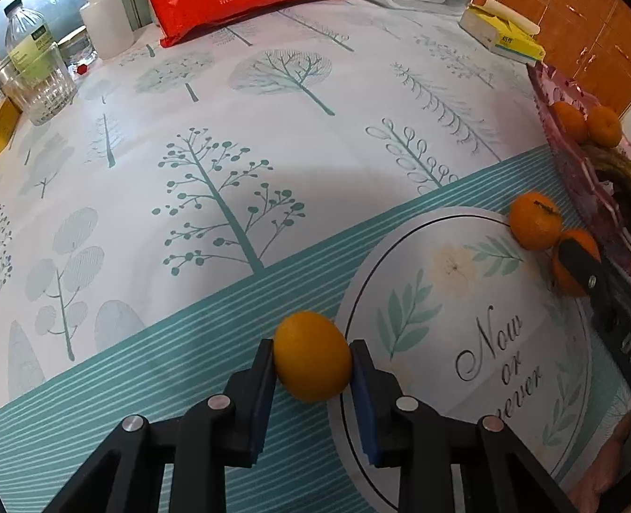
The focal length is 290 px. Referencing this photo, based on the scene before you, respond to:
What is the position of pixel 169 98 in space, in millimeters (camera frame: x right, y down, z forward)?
(-127, -144, 206)

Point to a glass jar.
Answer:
(40, 83)

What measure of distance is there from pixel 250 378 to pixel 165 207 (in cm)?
12.4

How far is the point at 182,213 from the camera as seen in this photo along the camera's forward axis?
0.158m

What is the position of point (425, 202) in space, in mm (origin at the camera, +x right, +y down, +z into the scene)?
(69, -34, 171)

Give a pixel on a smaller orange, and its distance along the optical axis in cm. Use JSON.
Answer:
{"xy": [312, 364], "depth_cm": 9.7}

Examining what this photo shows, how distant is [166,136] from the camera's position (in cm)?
18.4

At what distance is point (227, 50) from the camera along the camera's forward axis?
0.243 meters

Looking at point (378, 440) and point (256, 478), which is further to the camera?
point (256, 478)

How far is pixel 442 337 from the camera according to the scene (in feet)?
0.452

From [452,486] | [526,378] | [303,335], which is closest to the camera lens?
[452,486]

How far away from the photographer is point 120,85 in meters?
0.222

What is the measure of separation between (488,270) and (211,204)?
17.2cm

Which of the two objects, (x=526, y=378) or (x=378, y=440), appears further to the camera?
(x=526, y=378)

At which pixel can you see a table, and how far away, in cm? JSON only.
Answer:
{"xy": [262, 113], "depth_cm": 19.6}

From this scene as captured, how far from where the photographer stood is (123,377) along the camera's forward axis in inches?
4.64

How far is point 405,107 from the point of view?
0.210 meters

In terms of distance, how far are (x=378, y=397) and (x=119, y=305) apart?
141 mm

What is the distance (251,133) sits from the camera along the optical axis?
0.186 m

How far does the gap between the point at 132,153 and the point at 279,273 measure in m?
0.152
